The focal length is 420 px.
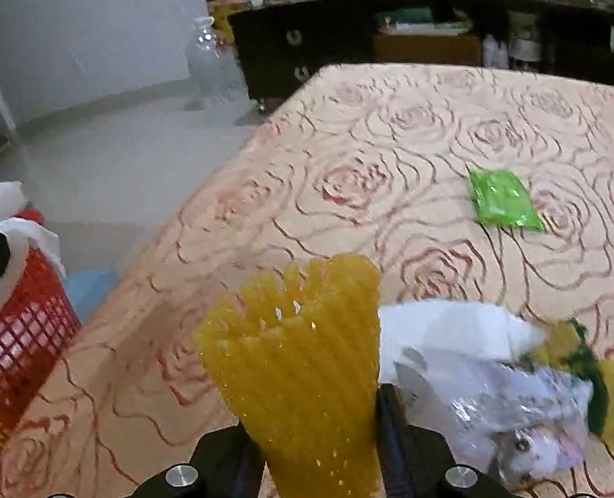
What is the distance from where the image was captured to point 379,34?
50.49 inches

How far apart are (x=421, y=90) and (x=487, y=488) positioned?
20.44 inches

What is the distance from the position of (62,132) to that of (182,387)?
9.270 feet

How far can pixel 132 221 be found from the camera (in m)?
1.211

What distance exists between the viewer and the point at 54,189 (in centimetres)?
166.3

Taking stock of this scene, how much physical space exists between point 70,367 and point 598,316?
34.4 centimetres

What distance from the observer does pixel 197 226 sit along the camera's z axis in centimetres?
34.8

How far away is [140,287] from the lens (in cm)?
30.1

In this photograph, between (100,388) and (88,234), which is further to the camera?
(88,234)

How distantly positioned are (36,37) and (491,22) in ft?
9.281

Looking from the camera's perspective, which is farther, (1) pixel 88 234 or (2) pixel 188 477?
(1) pixel 88 234

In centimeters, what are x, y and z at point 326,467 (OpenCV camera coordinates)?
(0.5, 5.5, 9.5)

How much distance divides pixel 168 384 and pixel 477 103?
44.1 cm

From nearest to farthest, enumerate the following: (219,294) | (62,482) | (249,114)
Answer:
1. (62,482)
2. (219,294)
3. (249,114)

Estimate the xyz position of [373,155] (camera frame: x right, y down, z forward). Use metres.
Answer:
(0.061, -0.088, 0.384)

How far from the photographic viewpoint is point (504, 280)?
0.240 meters

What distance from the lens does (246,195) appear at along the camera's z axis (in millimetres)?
369

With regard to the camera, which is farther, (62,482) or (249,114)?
(249,114)

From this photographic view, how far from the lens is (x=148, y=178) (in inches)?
56.09

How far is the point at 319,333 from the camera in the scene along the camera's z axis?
0.085 m

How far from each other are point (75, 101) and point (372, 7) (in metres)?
2.278

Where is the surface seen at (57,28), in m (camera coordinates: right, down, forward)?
(-1.644, -1.513, 2.145)

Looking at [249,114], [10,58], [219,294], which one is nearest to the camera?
[219,294]
